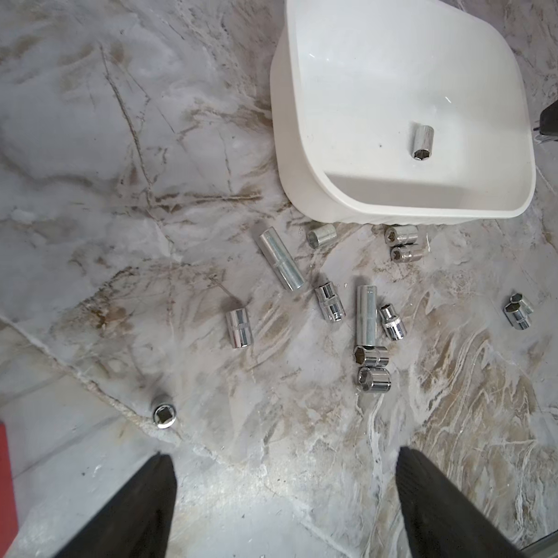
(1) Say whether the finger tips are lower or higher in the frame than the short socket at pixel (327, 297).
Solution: Lower
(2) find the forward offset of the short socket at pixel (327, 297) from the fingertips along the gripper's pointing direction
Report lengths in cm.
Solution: ~15.7 centimeters
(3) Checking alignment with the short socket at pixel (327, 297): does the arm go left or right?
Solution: Right
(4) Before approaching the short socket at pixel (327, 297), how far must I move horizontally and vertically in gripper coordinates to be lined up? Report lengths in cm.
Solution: Right by 3.2 centimeters, then down by 2.9 centimeters
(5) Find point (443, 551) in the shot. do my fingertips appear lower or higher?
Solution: Higher
